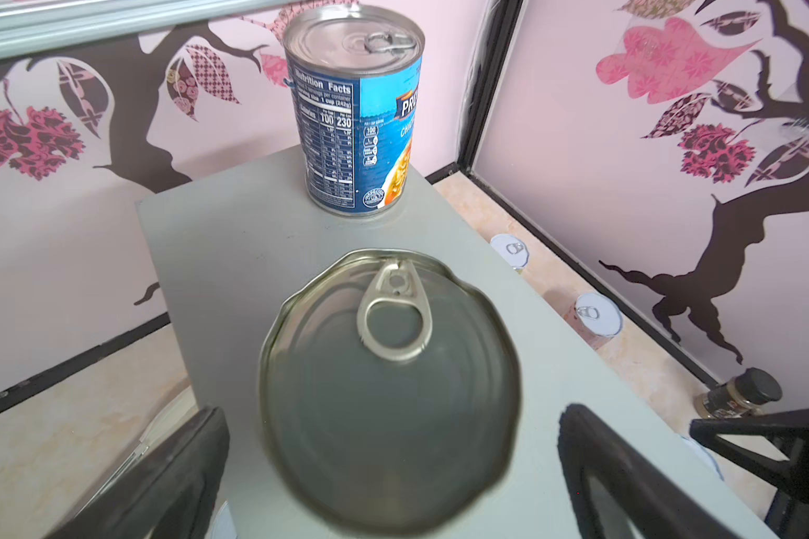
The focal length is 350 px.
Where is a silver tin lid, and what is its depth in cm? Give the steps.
Pixel: (347, 39)
Edge pixels: (283, 40), (424, 40)
Apparent size = 424 − 283 = 141 px
Physical size ≈ 8.3 cm
Distance = focal length × physical size / apparent size = 350 × 8.3 / 141 = 20.6 cm
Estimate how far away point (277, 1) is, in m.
0.40
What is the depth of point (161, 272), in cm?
23.0
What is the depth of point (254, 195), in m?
0.28
